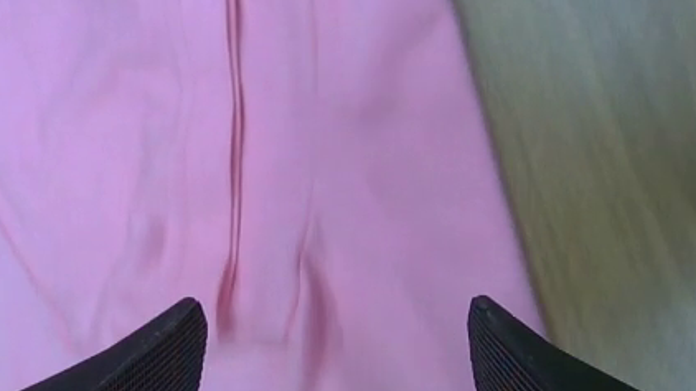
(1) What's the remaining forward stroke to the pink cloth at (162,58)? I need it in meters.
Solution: 0.113m
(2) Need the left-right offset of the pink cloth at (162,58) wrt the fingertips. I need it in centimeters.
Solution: 6.3cm left
